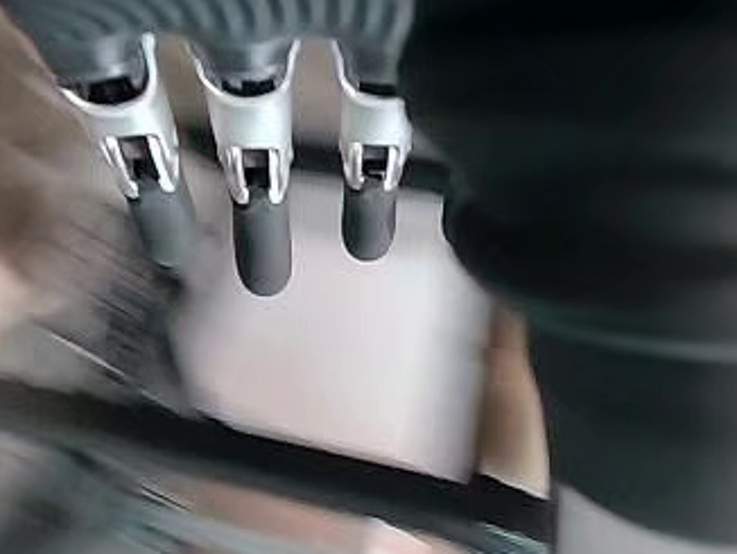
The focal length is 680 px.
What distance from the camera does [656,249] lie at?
0.05 meters

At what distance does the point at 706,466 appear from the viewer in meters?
0.06

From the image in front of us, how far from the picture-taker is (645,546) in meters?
0.06

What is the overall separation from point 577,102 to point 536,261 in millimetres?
13

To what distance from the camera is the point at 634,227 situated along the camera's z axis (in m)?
0.06

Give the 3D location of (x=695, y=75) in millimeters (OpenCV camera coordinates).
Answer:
(22, -13, 51)

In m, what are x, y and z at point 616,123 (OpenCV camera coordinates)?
(0.018, -0.011, 0.055)

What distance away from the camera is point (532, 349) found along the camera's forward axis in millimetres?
64

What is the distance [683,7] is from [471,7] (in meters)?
0.02

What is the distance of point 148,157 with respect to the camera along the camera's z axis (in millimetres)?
136

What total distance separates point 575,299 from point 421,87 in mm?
24

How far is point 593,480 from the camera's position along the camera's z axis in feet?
0.21

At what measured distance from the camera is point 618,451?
0.201 ft

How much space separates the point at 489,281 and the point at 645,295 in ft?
0.04

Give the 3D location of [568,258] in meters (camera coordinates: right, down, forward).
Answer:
(0.016, -0.001, 0.058)

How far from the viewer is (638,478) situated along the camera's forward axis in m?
0.06
